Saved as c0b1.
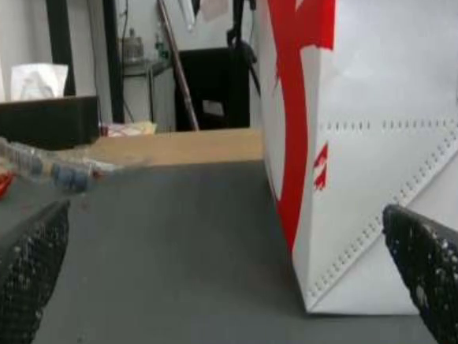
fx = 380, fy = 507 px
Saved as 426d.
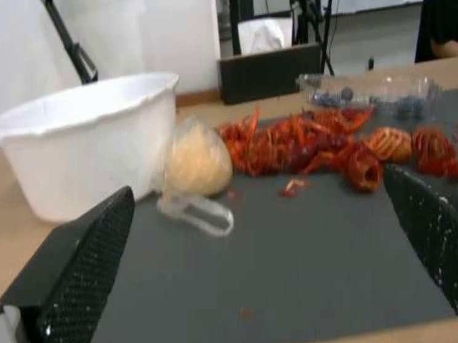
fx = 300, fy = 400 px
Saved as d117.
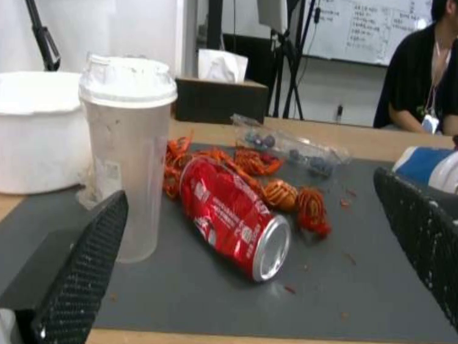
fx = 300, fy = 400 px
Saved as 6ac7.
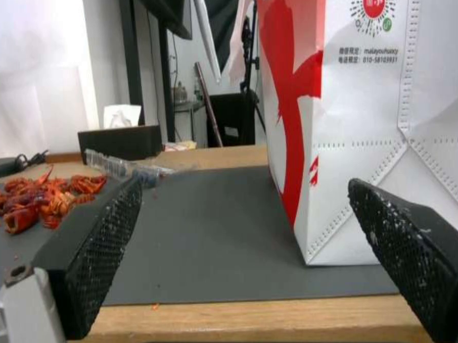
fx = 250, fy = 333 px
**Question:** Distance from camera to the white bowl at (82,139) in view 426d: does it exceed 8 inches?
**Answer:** Yes.

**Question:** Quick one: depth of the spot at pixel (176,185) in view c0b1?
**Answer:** 20.6 inches.

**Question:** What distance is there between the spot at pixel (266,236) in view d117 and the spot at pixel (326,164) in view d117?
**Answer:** 11.8 inches.

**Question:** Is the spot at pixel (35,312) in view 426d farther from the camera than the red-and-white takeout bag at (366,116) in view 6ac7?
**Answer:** No.

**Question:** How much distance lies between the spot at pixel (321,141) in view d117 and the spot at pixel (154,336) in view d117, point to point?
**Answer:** 22.6 inches.

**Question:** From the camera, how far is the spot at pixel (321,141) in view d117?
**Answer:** 28.0 inches.

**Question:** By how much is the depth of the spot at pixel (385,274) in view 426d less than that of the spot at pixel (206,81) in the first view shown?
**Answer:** 100.9 inches.

